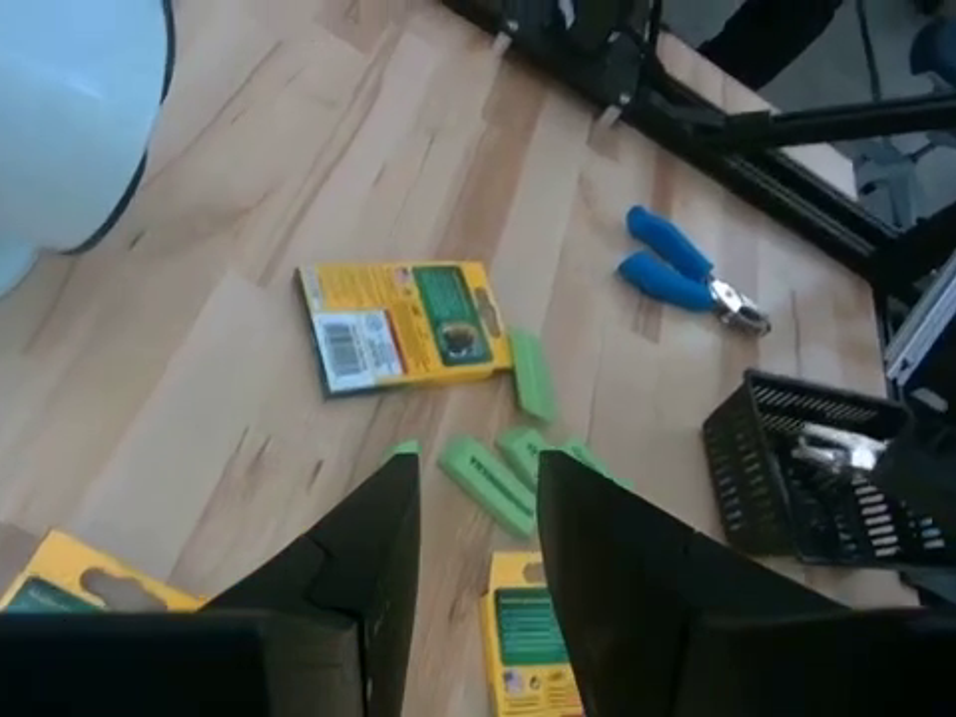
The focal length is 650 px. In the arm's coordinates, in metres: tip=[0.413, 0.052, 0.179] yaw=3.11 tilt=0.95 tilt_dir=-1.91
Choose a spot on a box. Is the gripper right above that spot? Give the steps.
Box: at (407, 317)
Spot straight below the gripper: (269, 637)
Gap right in the picture ≈ 0.052 m
Gap up in the picture ≈ 0.162 m
Picture right, in the arm's axes = (cos(yaw), sin(yaw)) = (cos(3.11), sin(3.11)) = (-1.000, 0.032)
Picture up, in the arm's axes = (-sin(yaw), cos(yaw)) = (-0.032, -1.000)
Move = gap right * picture right + gap up * picture up = 0.052 * (-1.000, 0.032) + 0.162 * (-0.032, -1.000) = (-0.057, -0.160) m
Goal = tip + move = (0.413, 0.052) + (-0.057, -0.160) = (0.356, -0.108) m
Length of the move = sqrt((-0.057)^2 + (-0.160)^2) = 0.170 m
Lined up (within 0.02 m)? 0.170 >= 0.02, so no
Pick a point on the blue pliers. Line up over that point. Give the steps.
Blue pliers: at (682, 285)
Spot straight below the gripper: (269, 637)
Gap right in the picture ≈ 0.257 m
Gap up in the picture ≈ 0.241 m
Picture right, in the arm's axes = (cos(yaw), sin(yaw)) = (cos(3.11), sin(3.11)) = (-1.000, 0.032)
Picture up, in the arm's axes = (-sin(yaw), cos(yaw)) = (-0.032, -1.000)
Move = gap right * picture right + gap up * picture up = 0.257 * (-1.000, 0.032) + 0.241 * (-0.032, -1.000) = (-0.265, -0.233) m
Goal = tip + move = (0.413, 0.052) + (-0.265, -0.233) = (0.148, -0.181) m
Length of the move = sqrt((-0.265)^2 + (-0.233)^2) = 0.353 m
Lined up already (within 0.02 m)? 0.353 >= 0.02, so no
